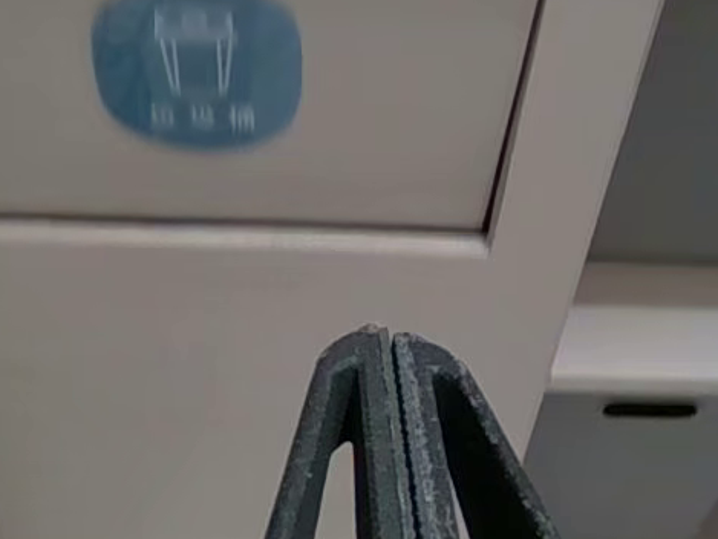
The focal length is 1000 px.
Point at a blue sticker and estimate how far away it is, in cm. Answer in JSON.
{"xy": [196, 39], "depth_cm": 47.9}
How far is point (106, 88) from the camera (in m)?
0.504
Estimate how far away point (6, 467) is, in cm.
74.3
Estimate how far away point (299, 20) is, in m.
0.471
